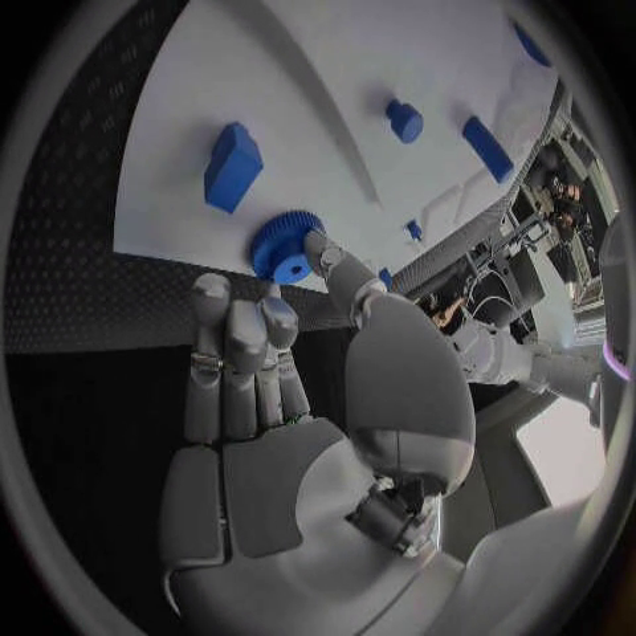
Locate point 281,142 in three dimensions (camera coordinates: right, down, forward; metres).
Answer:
(-0.015, -0.067, 0.068)

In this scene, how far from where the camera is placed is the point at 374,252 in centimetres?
21.6

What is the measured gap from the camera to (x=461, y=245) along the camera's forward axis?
398mm

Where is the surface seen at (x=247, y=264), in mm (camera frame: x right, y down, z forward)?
(-53, -35, 136)

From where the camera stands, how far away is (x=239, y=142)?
44mm

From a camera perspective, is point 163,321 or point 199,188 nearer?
point 199,188

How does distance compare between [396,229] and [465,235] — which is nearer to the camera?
[396,229]

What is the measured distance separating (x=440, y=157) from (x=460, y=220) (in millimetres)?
203

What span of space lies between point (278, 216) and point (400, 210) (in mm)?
123

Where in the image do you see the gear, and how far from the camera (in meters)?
(280, 247), 0.121 meters

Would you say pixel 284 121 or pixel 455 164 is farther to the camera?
pixel 455 164

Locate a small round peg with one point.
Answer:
(403, 119)

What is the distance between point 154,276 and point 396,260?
1.044ft

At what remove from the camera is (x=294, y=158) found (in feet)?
0.26

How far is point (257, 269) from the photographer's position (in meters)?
0.13

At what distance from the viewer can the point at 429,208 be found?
0.526 feet

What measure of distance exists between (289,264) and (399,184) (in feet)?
0.33

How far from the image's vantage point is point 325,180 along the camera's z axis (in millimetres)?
98

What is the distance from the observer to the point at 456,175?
0.413 ft
